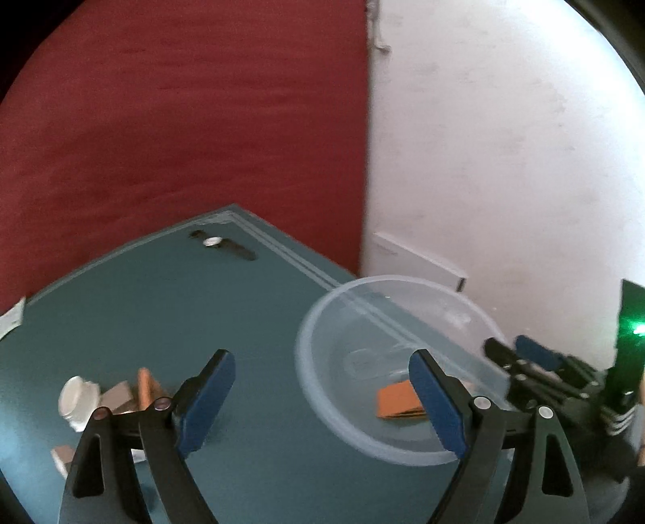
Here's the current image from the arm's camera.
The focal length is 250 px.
**Question:** distance from the surface at [333, 265] to the surface at [321, 75]?
a. 34.9 centimeters
b. 60.0 centimeters
c. 103.3 centimeters
**Answer:** b

**Question:** the depth at the surface at [257, 402]?
a. 36.3 centimeters
b. 65.3 centimeters
c. 20.2 centimeters
**Answer:** c

**Question:** Estimate how far from the lens the surface at [321, 75] is.
a. 53.7 centimeters
b. 33.5 centimeters
**Answer:** a

**Question:** How far off is the surface at [257, 402] from the surface at [236, 319]?
a. 18.1 centimeters
b. 7.2 centimeters
c. 28.6 centimeters
d. 11.4 centimeters
**Answer:** d

**Question:** Along the viewing direction, how far away is the surface at [129, 409]?
a. 6.3 centimeters
b. 10.2 centimeters
c. 16.5 centimeters
**Answer:** c

**Question:** Not the pixel distance, the real one: how far is the surface at [406, 303] from the surface at [179, 405]?
a. 52.2 centimeters
b. 172.0 centimeters
c. 28.7 centimeters
d. 94.7 centimeters
**Answer:** c

**Question:** how much further back is the surface at [333, 265] compared to the surface at [406, 303]
a. 65.2 centimeters
b. 7.1 centimeters
c. 31.1 centimeters
d. 14.9 centimeters
**Answer:** b

**Question:** At what distance from the camera does the surface at [179, 405] appear?
a. 3.3 centimeters
b. 1.7 centimeters
c. 6.5 centimeters
d. 0.9 centimeters
**Answer:** c

